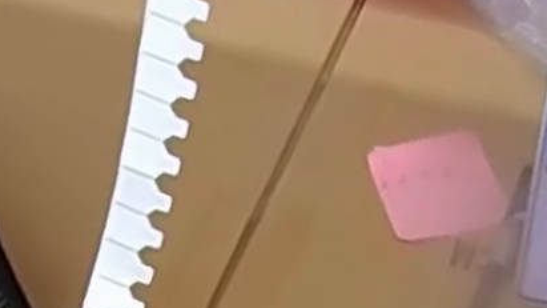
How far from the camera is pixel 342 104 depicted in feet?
2.343

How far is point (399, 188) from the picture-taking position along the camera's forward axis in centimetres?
66.2

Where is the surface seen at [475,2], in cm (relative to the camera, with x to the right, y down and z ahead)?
(15.0, -11.2, 75.1)

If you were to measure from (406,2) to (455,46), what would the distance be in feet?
0.194

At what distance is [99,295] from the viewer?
0.520 metres

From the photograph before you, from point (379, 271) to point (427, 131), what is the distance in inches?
4.58

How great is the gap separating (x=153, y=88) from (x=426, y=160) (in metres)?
0.257

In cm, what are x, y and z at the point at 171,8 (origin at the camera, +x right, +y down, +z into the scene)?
(-4.5, -6.4, 45.1)

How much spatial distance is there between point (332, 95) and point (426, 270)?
6.22 inches

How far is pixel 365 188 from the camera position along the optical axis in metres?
0.665

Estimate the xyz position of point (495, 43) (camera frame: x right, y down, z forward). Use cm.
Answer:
(16.1, -8.0, 73.6)

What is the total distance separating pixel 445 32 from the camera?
0.750 meters

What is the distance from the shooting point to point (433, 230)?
63.9 cm

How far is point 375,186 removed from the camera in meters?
0.664

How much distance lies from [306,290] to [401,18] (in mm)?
245

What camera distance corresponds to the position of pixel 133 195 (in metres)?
0.502

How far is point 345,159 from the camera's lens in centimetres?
68.2
